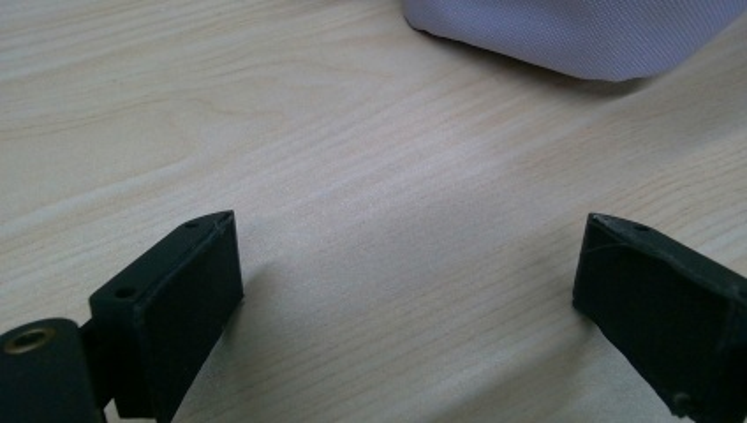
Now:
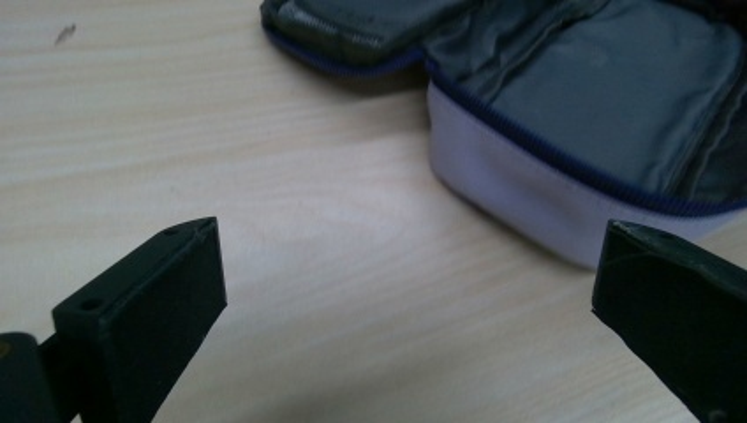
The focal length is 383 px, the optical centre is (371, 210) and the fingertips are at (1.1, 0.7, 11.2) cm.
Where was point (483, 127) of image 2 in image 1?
out of view
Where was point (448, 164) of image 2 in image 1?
[426, 9]
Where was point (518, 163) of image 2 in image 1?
out of view
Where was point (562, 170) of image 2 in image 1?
out of view
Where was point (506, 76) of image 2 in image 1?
out of view
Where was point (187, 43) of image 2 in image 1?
out of view
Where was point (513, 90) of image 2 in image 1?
out of view
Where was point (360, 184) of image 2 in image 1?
[326, 48]
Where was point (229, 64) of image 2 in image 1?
out of view
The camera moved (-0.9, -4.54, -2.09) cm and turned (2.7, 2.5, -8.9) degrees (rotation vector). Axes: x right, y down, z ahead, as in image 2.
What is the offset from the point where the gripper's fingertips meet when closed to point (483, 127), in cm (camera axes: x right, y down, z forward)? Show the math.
Match in image 1: out of view, so can't triangulate
Estimated depth ≈ 13.7 cm
Right of the camera = (x - centre x) × depth / focal length = (483 - 371) × 13.7 / 383 = 4.0 cm
Down from the camera = (y - centre y) × depth / focal length = (127 - 210) × 13.7 / 383 = -3.0 cm
Offset = (right, down, depth) - fingertips = (4.0, -3.0, 13.7) - (1.1, 0.7, 11.2) = (2.9, -3.7, 2.5) cm
Between the fingers? no
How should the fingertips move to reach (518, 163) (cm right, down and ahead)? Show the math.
Match in image 1: out of view, so can't triangulate
Estimated depth ≈ 13.5 cm
Right of the camera = (x - centre x) × depth / focal length = (518 - 371) × 13.5 / 383 = 5.2 cm
Down from the camera = (y - centre y) × depth / focal length = (163 - 210) × 13.5 / 383 = -1.7 cm
Offset = (right, down, depth) - fingertips = (5.2, -1.7, 13.5) - (1.1, 0.7, 11.2) = (4.1, -2.4, 2.3) cm
Between the fingers? no
